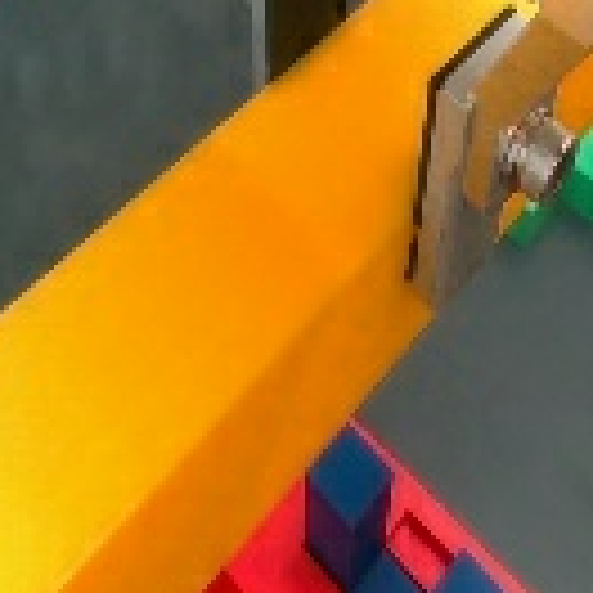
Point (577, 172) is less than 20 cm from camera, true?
No
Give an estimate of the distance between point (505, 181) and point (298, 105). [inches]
2.0 in
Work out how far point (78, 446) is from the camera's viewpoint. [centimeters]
11.8 cm
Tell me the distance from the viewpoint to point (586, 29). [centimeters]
11.0 cm
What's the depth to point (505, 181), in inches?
4.9 in
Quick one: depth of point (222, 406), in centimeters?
12.2 cm
